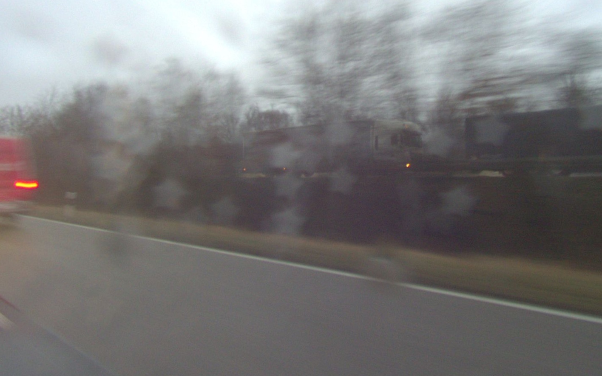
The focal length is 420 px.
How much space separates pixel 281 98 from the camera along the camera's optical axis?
17931 millimetres

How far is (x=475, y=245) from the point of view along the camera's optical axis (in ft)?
38.0

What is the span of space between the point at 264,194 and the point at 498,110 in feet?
24.8

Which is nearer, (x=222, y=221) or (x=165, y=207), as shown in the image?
(x=222, y=221)

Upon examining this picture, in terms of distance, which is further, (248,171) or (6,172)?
(248,171)

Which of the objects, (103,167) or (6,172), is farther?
(103,167)

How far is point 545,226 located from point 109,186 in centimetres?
1932

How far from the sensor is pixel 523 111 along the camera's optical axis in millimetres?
9705

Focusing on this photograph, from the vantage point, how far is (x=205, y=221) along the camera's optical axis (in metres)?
16.8

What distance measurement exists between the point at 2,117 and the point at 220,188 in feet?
159

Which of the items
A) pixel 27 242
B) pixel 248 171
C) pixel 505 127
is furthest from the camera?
pixel 248 171

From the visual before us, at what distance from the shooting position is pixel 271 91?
17.6 metres

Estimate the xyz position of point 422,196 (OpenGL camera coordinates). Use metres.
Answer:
(3.24, -0.21, -11.18)

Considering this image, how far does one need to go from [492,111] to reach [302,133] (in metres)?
7.72

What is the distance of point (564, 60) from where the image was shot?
896 cm

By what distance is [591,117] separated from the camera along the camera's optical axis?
8938 millimetres

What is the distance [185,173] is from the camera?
1765 centimetres

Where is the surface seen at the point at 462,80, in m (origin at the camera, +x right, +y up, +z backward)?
(4.98, 3.23, -12.79)

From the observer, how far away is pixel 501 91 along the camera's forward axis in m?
9.46

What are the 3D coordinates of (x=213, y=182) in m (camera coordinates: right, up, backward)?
(-3.30, 0.19, -16.15)

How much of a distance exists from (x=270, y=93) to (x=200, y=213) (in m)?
5.62

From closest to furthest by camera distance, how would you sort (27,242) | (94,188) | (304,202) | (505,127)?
(27,242), (505,127), (304,202), (94,188)

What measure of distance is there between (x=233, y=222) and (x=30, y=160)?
260 inches
